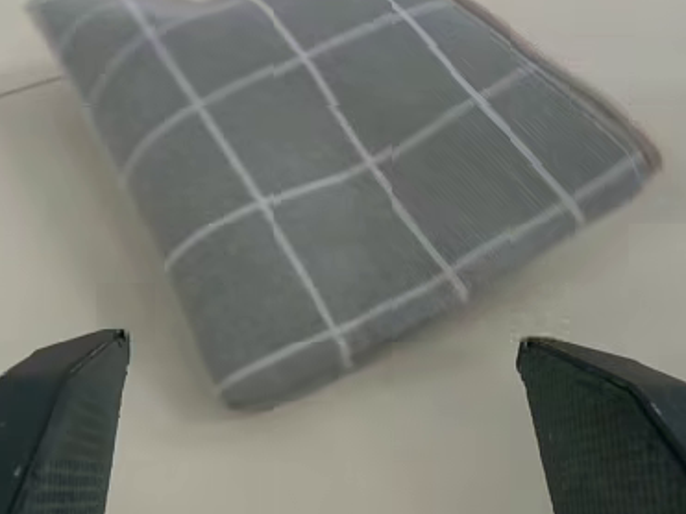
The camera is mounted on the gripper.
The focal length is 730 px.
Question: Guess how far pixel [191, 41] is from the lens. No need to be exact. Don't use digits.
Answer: Twenty-three centimetres.

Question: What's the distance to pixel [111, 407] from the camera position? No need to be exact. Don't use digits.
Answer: Nine centimetres.

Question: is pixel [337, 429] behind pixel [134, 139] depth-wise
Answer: Nope.

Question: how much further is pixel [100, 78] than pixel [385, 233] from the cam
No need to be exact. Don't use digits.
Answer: Four centimetres.

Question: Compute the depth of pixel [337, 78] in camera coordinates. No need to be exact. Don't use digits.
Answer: Twenty-two centimetres.

